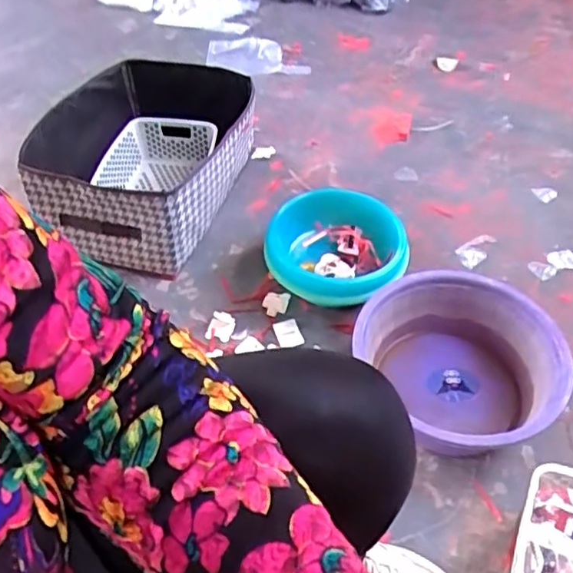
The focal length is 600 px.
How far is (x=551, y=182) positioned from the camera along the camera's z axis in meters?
1.28

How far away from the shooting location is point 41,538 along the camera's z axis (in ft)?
0.87

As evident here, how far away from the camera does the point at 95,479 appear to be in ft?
1.00

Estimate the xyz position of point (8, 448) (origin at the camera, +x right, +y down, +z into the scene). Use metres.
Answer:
(-0.120, 0.070, 0.256)

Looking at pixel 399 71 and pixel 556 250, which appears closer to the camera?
pixel 556 250

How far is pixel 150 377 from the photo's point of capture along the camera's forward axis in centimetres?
31.9

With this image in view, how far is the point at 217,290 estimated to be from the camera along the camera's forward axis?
3.571ft

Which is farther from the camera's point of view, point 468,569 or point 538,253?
point 538,253

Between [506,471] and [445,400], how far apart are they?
13.2 centimetres

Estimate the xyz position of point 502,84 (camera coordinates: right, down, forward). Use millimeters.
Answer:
(582, -545, 1615)

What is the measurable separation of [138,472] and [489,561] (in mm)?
612

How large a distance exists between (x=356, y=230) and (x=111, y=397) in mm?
834

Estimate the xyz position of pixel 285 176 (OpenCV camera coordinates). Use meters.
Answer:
(-0.003, -0.257, 1.388)

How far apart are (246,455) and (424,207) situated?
101.7cm

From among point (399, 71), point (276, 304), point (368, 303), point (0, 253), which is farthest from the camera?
point (399, 71)

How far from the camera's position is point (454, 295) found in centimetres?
97.0

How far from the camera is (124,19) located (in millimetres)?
2043

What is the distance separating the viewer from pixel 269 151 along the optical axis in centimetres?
142.3

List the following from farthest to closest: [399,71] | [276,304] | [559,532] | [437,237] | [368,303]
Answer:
[399,71] > [437,237] > [276,304] > [368,303] > [559,532]

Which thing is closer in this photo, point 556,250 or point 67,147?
point 556,250

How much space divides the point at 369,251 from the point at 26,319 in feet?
2.81

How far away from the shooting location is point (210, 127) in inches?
51.70

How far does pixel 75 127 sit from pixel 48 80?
23.47 inches
